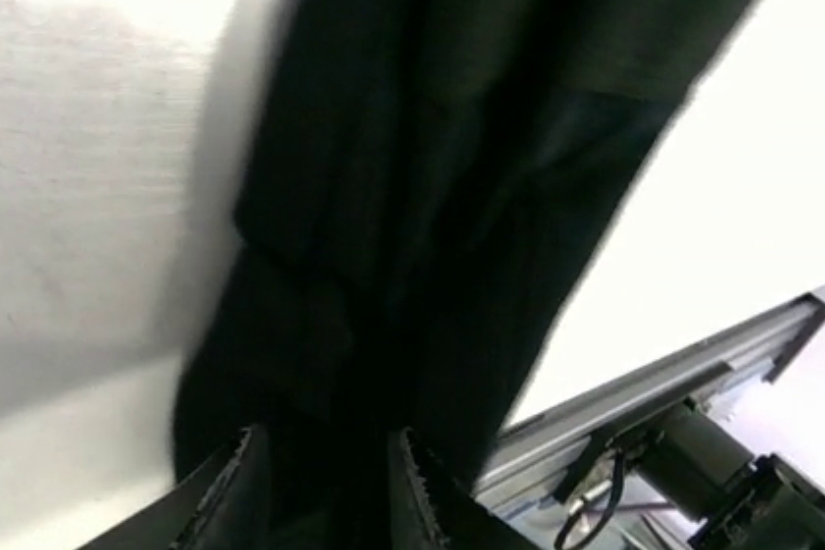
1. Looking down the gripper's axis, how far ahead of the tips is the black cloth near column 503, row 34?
33 mm.
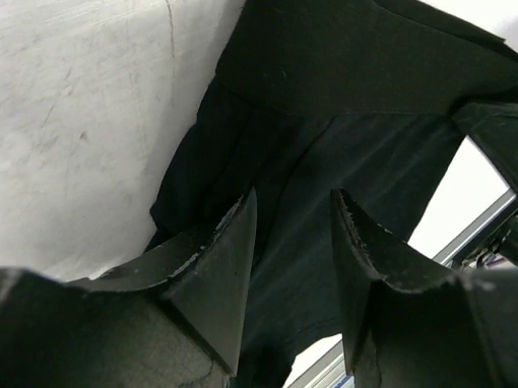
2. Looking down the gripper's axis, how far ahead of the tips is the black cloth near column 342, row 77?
28 mm.
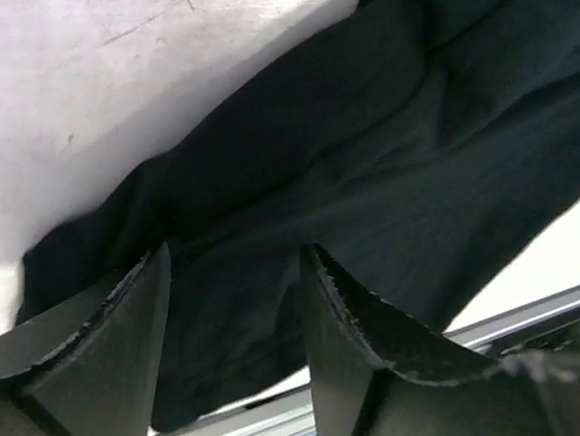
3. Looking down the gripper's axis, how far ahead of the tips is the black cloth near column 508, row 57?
34 mm.
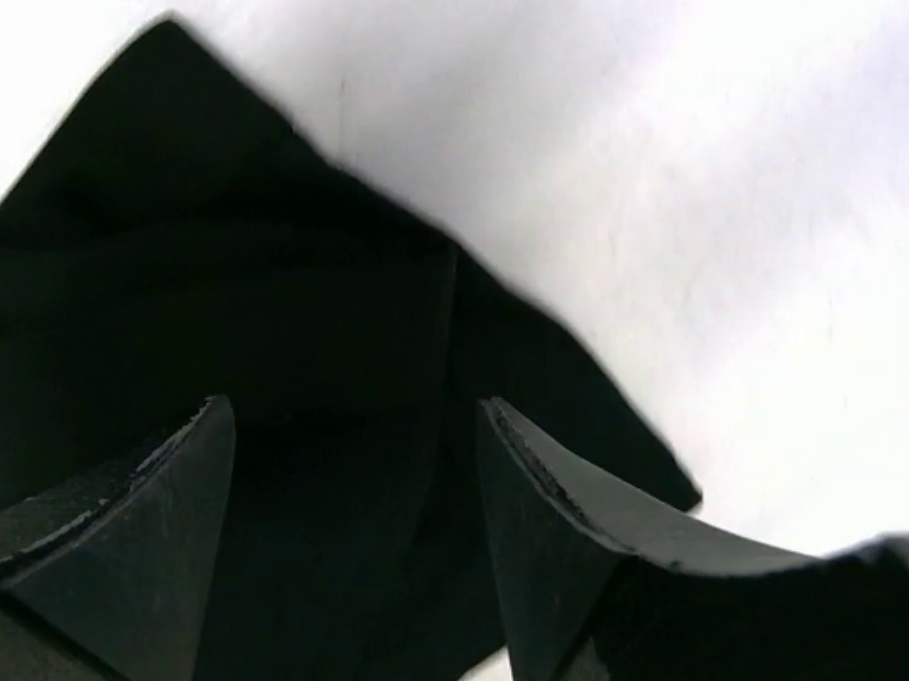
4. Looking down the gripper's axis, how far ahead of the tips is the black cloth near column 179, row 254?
34 mm.
